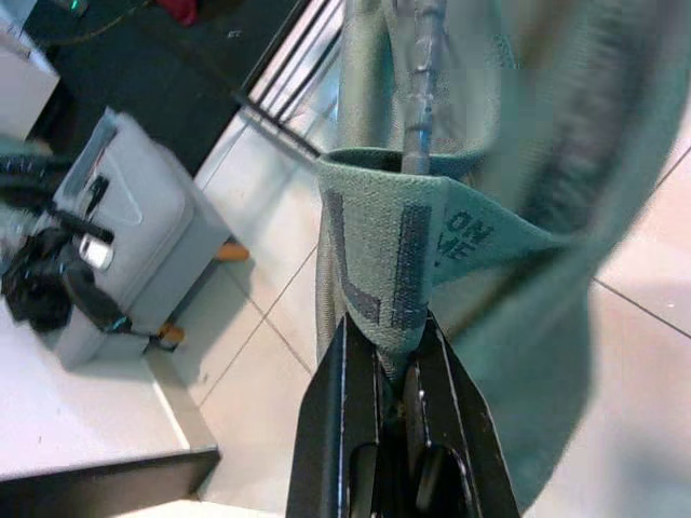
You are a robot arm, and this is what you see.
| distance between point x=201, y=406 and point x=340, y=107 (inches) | 45.6 |
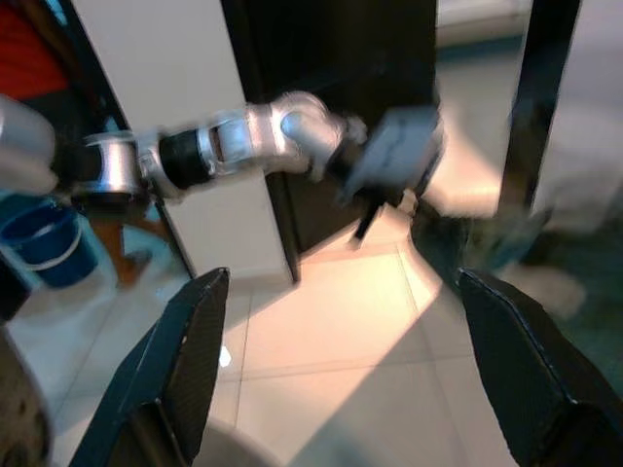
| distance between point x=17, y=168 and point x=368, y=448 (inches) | 33.9 |
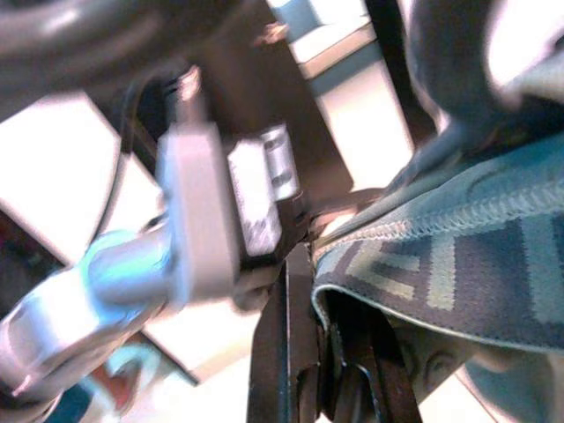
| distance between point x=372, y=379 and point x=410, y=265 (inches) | 0.9 |
